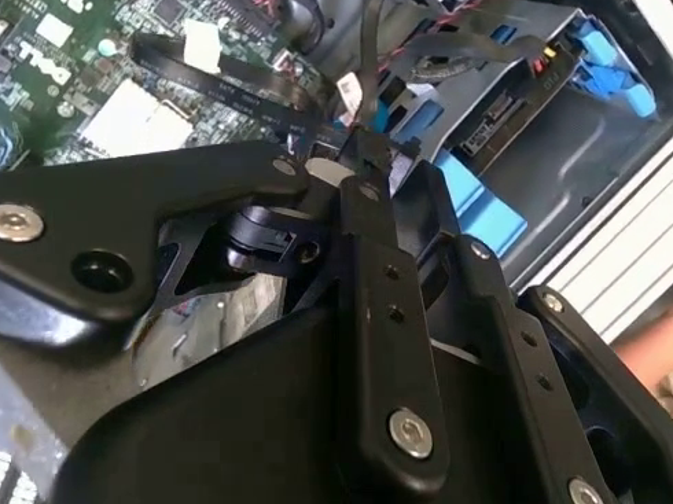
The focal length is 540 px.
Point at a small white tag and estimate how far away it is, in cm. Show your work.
Position in the image: (201, 35)
Endpoints: (186, 46), (220, 46)
Span in pixels = 220 - 186 = 34 px
Real span: about 1.3 cm
Distance = focal length * real span / span in pixels = 540 * 1.3 / 34 = 20.6 cm
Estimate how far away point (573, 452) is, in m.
0.072
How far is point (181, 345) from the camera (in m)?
0.294
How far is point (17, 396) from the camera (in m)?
0.061
